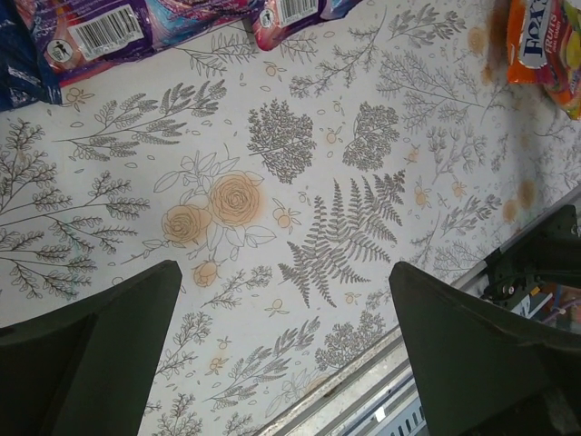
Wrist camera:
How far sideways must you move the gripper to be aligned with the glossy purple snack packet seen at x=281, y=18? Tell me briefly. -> Maybe 0.003 m to the left.
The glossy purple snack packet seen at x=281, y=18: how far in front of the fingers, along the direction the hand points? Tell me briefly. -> 0.188 m more.
